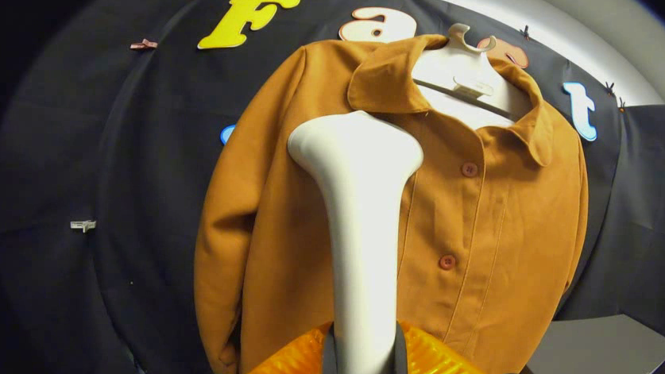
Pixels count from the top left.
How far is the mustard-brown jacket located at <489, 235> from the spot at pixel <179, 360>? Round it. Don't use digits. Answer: One hundred ten centimetres.
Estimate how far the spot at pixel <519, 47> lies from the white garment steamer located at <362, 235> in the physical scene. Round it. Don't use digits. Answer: Ninety-eight centimetres.
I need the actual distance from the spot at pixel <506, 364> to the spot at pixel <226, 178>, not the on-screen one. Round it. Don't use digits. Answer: Thirty-seven centimetres.
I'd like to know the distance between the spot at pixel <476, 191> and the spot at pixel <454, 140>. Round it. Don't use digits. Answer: Five centimetres.
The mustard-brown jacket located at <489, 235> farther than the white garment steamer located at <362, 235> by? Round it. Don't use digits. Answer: Eight centimetres.
